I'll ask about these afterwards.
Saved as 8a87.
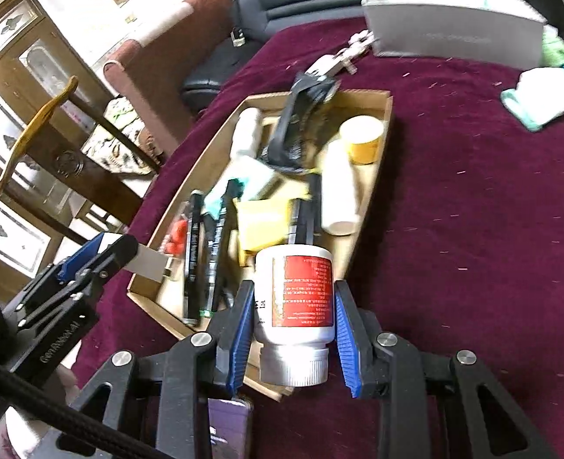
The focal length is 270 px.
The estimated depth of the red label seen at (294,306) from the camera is 95 mm.
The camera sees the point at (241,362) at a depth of 81 mm.
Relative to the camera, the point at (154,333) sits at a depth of 253 mm.
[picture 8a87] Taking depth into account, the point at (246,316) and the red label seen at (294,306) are 18 mm apart.
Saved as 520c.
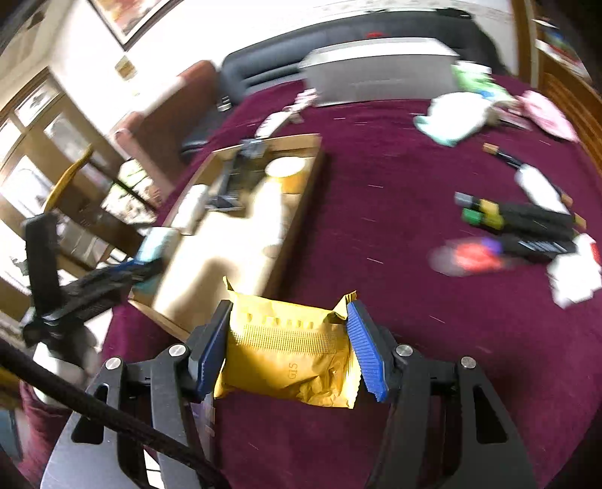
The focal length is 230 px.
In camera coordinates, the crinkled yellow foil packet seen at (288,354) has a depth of 98 mm.
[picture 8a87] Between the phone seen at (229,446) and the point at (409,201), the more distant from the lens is the point at (409,201).
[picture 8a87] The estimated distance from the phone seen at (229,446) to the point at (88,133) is 3157 mm.
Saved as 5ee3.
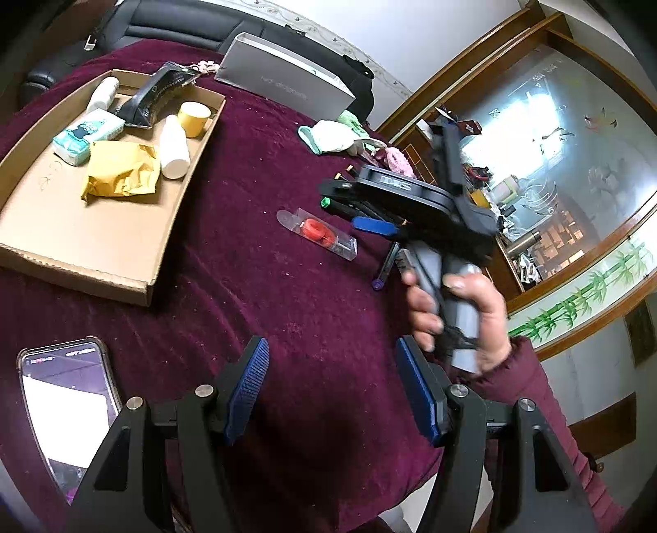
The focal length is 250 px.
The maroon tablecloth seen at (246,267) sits 213 mm from the camera.
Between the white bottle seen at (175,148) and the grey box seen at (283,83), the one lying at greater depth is the grey box.
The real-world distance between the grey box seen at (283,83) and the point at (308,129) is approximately 127 mm.
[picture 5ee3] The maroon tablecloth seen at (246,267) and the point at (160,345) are 102 mm apart.
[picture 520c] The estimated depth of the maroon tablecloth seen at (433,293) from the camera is 175 mm.
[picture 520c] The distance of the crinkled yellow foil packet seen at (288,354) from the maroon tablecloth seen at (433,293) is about 150 mm.
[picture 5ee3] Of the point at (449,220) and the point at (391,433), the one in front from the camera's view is the point at (449,220).
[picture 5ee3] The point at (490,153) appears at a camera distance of 1053 mm.
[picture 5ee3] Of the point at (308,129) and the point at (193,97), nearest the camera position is the point at (193,97).
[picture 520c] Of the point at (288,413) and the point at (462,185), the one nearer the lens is the point at (288,413).
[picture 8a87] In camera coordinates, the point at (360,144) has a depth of 231 mm.
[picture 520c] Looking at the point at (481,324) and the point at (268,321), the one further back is the point at (481,324).
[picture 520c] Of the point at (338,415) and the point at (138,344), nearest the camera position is the point at (338,415).
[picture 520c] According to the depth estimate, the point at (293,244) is 255 mm from the camera.
